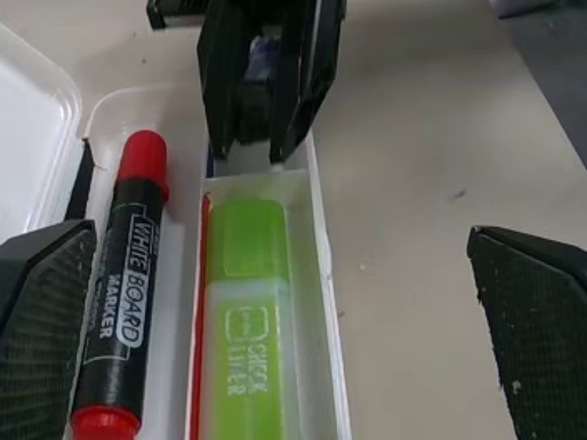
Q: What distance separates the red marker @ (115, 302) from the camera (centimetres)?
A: 19.7 centimetres.
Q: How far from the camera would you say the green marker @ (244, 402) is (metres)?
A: 0.179 metres.
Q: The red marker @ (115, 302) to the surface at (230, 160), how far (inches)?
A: 3.1 inches.
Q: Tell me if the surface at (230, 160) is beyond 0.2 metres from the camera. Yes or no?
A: Yes.
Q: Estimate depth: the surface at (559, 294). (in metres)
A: 0.080 metres.
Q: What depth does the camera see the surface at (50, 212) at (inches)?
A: 9.0 inches.
